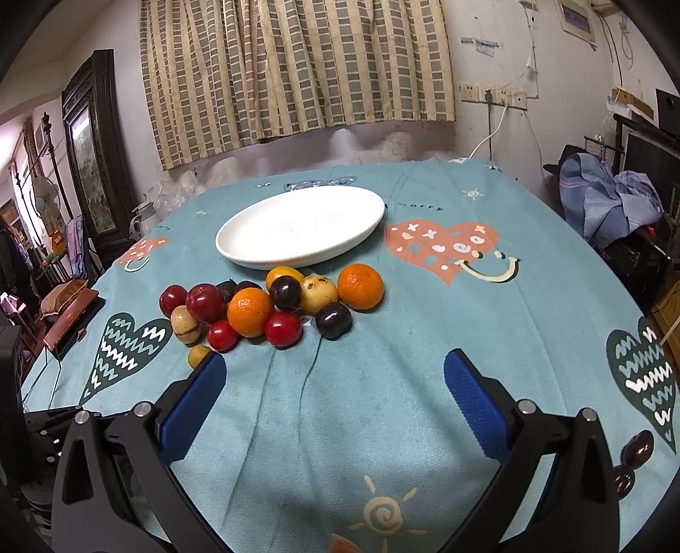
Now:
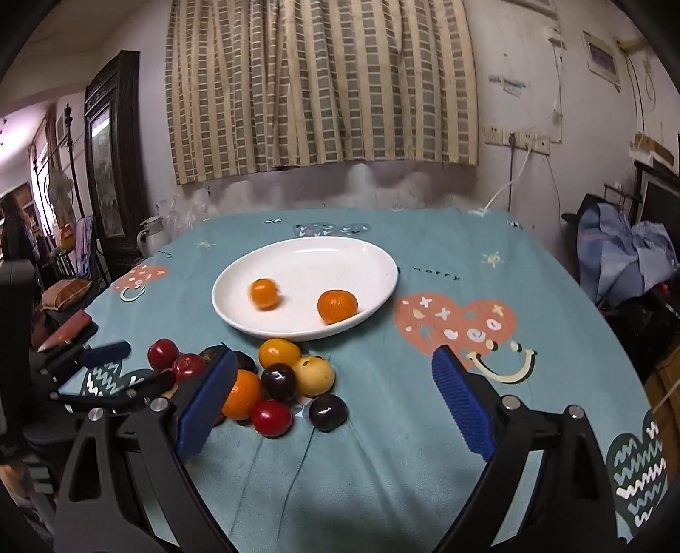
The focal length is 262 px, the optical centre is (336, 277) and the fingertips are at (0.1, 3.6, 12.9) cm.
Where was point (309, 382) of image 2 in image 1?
[313, 300]
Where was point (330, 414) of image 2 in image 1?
[336, 319]
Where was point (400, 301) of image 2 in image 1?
[389, 228]
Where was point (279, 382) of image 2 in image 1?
[286, 291]
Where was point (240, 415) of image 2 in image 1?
[253, 331]
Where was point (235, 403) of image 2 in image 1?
[247, 317]
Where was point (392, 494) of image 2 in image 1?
[404, 382]
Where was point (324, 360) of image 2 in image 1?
[325, 280]
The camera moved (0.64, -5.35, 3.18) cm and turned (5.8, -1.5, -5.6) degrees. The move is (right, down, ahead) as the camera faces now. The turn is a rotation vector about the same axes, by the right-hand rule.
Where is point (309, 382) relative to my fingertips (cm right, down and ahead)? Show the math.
In image 1: (313, 300)
Lens distortion: too large to triangulate
Estimated depth: about 20.7 cm
Right of the camera: about -2.3 cm
Down from the camera: about 8.8 cm
From the fingertips = (right, down, depth) - fingertips = (-2.3, 8.8, 20.7) - (0.1, 3.6, 12.9) = (-2.4, 5.2, 7.8) cm
Would the fingertips close on that exact spot? no
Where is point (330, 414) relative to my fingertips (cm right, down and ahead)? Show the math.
In image 1: (336, 319)
Lens distortion: too large to triangulate
Estimated depth: about 18.4 cm
Right of the camera: about -0.5 cm
Down from the camera: about 10.6 cm
From the fingertips = (right, down, depth) - fingertips = (-0.5, 10.6, 18.4) - (0.1, 3.6, 12.9) = (-0.6, 7.0, 5.5) cm
Would the fingertips close on that exact spot? no
